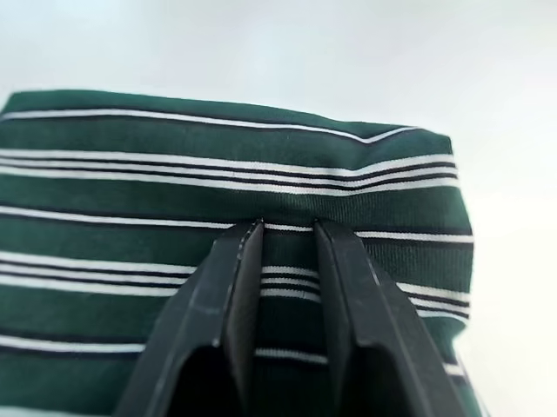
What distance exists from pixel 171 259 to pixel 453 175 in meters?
0.100

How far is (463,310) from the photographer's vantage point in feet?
0.275

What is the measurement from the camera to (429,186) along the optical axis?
0.090 m

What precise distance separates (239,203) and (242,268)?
36mm

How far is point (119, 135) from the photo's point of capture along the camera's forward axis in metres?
0.099

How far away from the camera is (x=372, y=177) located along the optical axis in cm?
9.5

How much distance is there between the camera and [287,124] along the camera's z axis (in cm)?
10.2

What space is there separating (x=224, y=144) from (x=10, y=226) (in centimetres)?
8.0

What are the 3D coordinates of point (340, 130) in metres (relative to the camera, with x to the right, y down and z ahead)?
(0.023, -0.035, 0.103)

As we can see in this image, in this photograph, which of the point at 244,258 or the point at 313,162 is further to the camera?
the point at 313,162

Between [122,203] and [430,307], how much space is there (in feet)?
0.366

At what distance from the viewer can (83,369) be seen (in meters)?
0.076

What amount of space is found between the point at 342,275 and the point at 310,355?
3.2 cm

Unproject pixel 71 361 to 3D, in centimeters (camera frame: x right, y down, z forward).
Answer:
(-6.2, 4.2, 7.7)

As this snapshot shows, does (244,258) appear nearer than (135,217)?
Yes

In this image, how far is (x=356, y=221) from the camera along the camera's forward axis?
9.4 centimetres

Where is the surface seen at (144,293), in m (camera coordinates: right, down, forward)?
(-0.044, 0.024, 0.085)

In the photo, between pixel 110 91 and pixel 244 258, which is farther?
pixel 110 91

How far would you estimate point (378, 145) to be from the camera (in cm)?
9.9

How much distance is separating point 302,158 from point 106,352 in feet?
0.288

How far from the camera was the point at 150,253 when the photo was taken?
0.297 feet
